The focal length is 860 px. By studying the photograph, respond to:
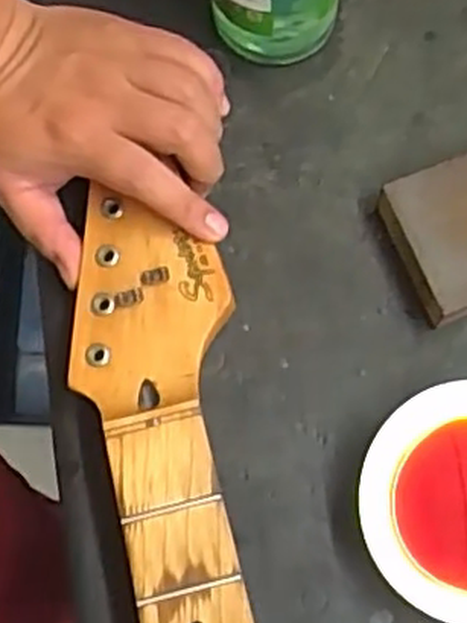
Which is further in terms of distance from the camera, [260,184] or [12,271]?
[12,271]

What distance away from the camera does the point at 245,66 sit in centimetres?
45.5

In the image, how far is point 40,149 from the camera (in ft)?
1.328

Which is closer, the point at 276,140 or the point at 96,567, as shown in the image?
the point at 96,567

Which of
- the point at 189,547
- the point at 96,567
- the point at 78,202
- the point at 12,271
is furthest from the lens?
the point at 12,271

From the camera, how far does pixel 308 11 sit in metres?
0.429

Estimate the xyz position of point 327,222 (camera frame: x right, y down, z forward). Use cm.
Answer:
(4.7, -4.4, 42.8)

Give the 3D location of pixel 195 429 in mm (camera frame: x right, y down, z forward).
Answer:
(-16, 51, 370)

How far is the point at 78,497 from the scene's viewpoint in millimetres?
399

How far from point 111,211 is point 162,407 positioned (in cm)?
10.0

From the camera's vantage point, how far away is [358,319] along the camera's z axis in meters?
0.411

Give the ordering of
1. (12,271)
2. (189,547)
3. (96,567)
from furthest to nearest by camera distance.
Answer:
(12,271), (96,567), (189,547)

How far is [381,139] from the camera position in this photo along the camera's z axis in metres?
0.440

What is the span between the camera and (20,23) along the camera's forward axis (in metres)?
0.420

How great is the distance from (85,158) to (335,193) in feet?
0.404

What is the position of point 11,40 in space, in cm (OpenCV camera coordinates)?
(-10.2, -12.5, 41.3)

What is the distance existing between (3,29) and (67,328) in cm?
13.9

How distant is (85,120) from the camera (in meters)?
0.397

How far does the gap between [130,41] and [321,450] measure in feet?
0.693

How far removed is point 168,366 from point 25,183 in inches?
4.45

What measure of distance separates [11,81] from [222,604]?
0.834 feet

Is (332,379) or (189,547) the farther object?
(332,379)

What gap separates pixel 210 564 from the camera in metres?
0.351
